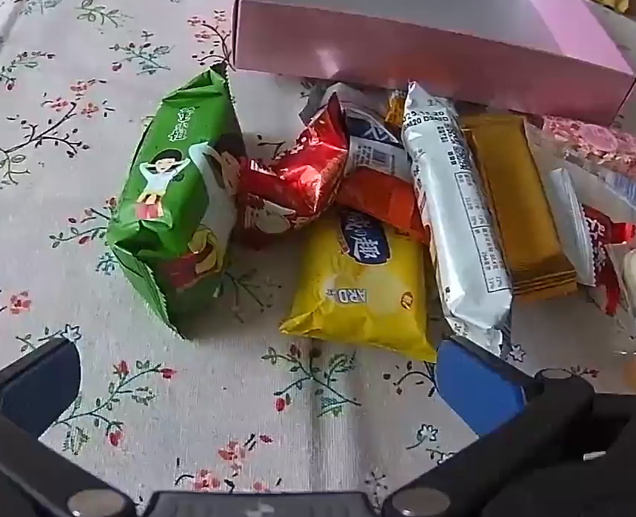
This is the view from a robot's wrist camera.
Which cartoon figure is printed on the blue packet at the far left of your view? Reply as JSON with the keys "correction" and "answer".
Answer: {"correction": "The packet at the far left is green, not blue.", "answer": "It shows a dark-haired cartoon figure in a white top."}
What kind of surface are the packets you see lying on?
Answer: A light floral-patterned tablecloth
What distance separates the green bag near (x=181, y=207) from the yellow packet near (x=363, y=285), in meters?
Answer: 0.078 metres
Say which is more distant from the camera: point (x=219, y=318) or point (x=489, y=327).
Answer: point (x=219, y=318)
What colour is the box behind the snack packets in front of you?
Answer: Pink
Need depth of the green bag near (x=181, y=207) from the camera. Answer in meters.
Answer: 0.194 metres
